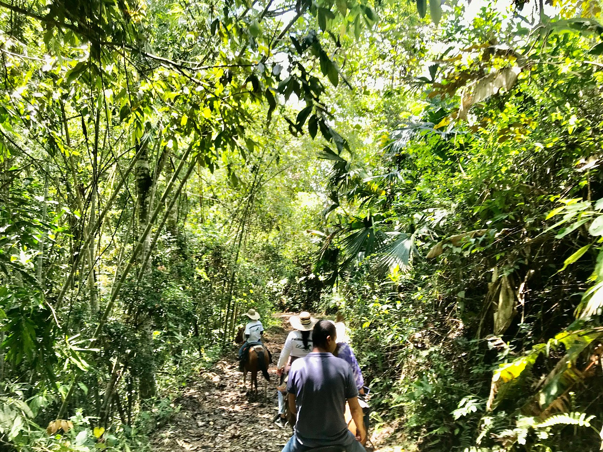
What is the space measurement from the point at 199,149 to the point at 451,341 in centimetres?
366

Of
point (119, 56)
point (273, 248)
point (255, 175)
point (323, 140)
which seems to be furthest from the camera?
point (273, 248)

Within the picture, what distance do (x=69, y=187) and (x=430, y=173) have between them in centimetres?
408

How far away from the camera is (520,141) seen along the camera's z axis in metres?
3.88

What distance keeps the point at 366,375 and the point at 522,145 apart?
4.03 metres

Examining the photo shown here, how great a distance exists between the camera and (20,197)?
3781mm

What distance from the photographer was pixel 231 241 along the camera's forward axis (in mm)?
10930

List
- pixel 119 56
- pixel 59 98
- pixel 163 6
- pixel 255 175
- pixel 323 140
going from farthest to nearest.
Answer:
pixel 323 140, pixel 255 175, pixel 163 6, pixel 59 98, pixel 119 56

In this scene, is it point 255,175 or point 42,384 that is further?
point 255,175

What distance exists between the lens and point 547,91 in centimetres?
381

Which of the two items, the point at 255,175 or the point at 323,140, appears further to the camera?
the point at 323,140

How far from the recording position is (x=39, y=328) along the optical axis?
2836 millimetres

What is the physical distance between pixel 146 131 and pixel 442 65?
10.3ft

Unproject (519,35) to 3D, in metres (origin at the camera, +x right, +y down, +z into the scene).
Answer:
(2.21, -1.94, 4.08)

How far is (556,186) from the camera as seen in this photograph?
388cm

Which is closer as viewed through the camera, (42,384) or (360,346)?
(42,384)

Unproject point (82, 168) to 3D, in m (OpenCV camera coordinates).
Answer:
(-3.25, -0.86, 5.98)

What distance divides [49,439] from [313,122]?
136 inches

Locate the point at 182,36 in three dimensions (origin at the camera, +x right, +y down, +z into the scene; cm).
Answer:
(-167, -266, 563)

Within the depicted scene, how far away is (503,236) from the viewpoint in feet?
13.7

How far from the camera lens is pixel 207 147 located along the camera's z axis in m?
2.74

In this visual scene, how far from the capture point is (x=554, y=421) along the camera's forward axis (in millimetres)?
3002

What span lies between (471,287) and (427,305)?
0.81 m
